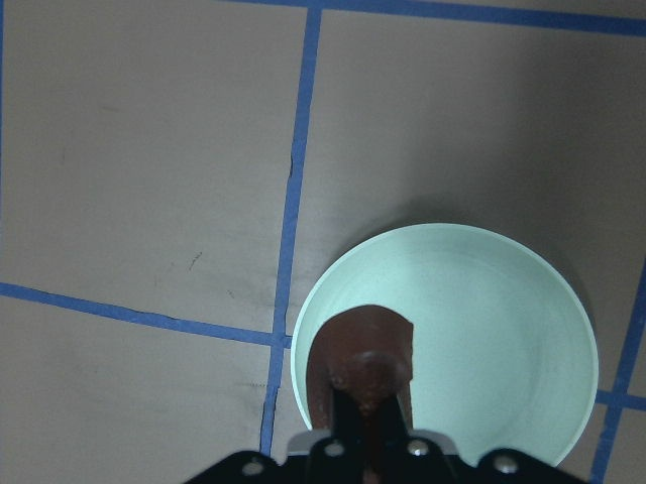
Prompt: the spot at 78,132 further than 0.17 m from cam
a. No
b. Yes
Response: b. Yes

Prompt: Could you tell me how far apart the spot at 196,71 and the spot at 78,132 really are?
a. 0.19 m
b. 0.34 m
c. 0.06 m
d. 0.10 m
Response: d. 0.10 m

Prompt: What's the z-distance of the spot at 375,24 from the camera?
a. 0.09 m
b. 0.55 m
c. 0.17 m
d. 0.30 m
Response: d. 0.30 m

